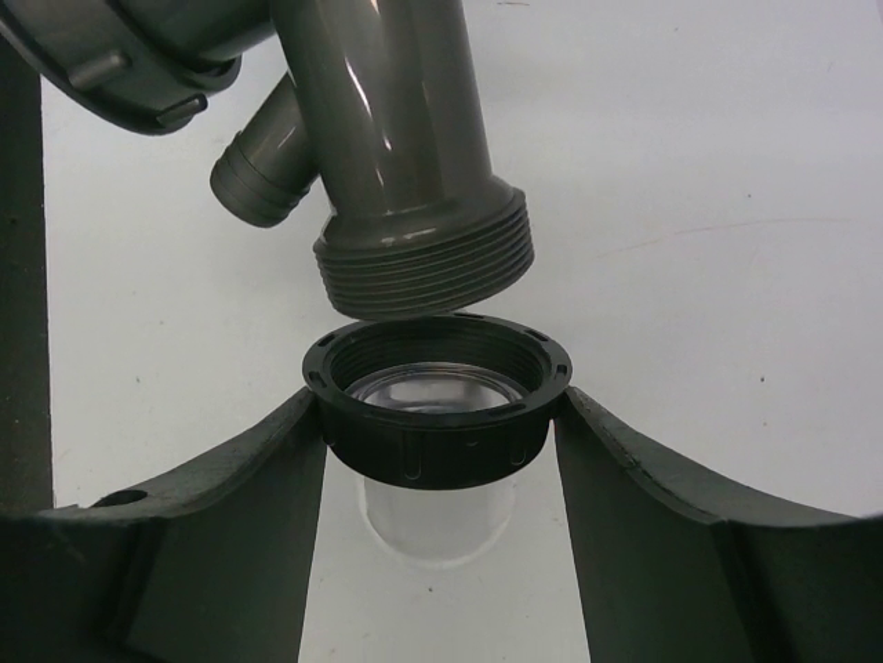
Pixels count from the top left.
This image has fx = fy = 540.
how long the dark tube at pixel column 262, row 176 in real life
2.9 centimeters

